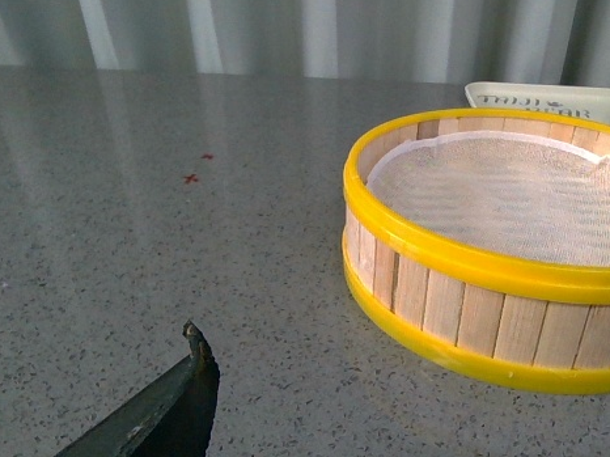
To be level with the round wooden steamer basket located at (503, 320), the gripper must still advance 10.2 centimetres.
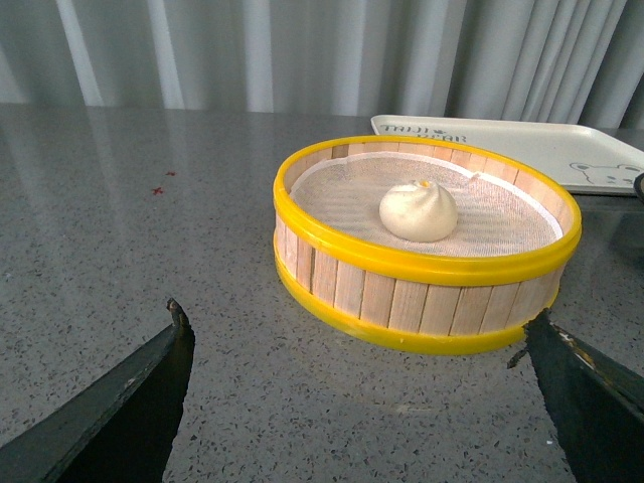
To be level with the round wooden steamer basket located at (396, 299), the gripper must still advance 10.1 centimetres.
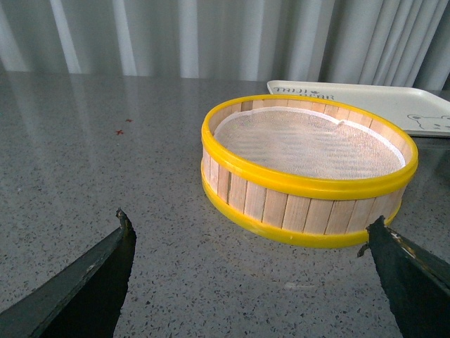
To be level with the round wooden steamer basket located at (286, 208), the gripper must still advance 10.2 centimetres.
